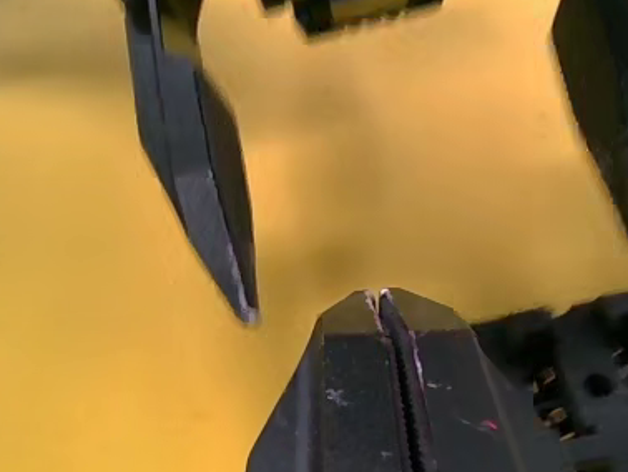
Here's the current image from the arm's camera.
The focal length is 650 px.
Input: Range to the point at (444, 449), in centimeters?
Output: approx. 6.1 centimeters
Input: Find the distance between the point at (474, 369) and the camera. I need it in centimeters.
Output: approx. 7.1 centimeters
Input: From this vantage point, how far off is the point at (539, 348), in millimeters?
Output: approx. 113 millimeters
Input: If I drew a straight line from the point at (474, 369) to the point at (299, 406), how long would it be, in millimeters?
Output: approx. 19 millimeters
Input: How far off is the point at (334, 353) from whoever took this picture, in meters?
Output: approx. 0.073 meters
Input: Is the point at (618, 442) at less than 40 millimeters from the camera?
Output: nope
